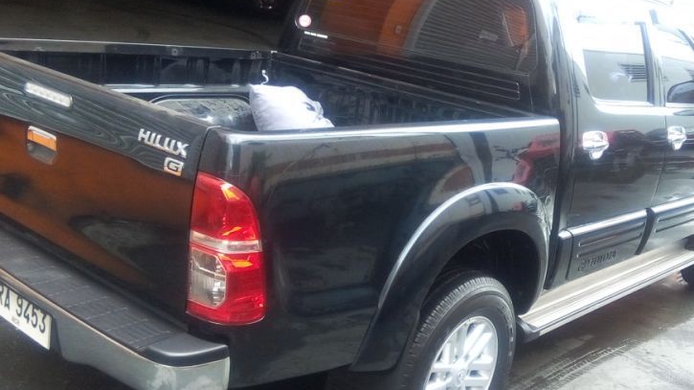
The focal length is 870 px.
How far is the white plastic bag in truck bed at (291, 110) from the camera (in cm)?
388.1
